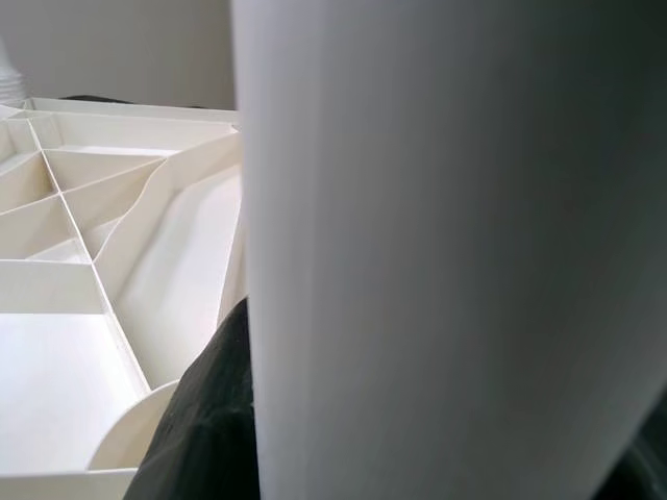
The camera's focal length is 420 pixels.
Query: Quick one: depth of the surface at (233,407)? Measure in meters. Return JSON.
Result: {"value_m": 0.067}
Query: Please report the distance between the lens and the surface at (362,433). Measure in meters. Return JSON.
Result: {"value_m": 0.066}
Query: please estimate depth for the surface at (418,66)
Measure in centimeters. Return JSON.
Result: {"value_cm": 5.1}
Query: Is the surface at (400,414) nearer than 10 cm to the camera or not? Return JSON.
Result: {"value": true}
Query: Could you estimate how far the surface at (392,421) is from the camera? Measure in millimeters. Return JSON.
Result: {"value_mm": 65}
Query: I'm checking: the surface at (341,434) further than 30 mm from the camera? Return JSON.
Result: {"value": true}
